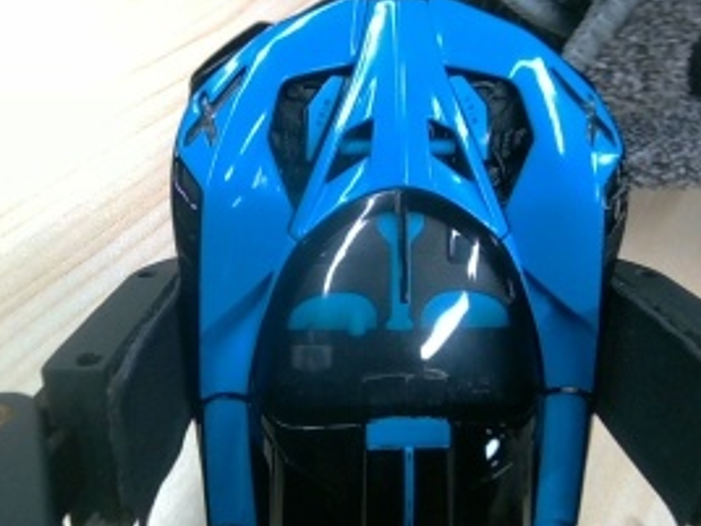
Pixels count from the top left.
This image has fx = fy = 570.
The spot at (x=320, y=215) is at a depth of 8.0 cm.
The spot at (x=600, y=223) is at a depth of 8.0 cm.
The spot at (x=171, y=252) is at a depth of 17.4 cm.
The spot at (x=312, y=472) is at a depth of 7.9 cm.
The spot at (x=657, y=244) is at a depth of 21.1 cm.
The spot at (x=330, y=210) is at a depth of 8.0 cm.
